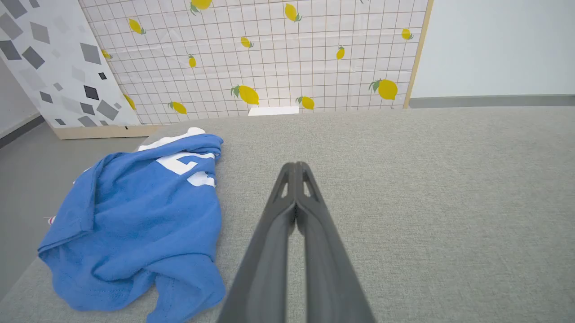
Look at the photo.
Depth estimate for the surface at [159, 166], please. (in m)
0.273m
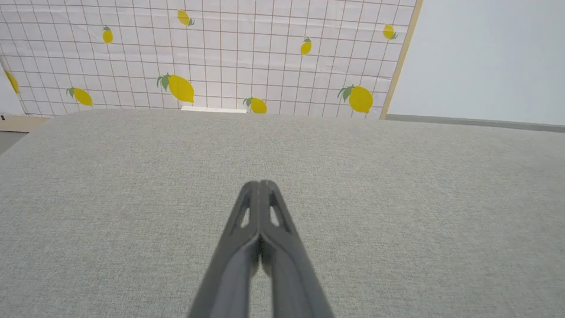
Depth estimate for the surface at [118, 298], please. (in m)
0.178m
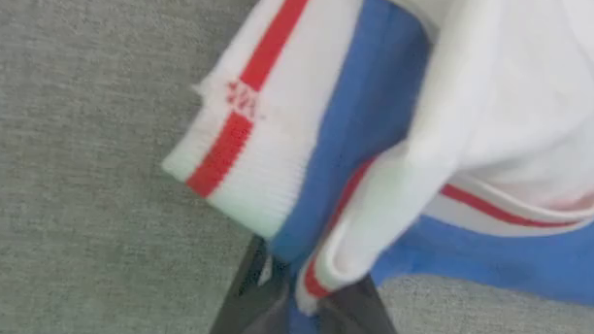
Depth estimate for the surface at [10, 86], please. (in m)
0.109m
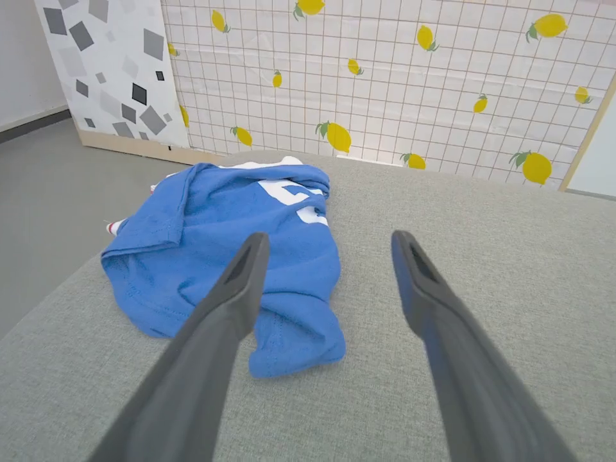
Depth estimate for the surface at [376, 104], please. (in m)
0.825m
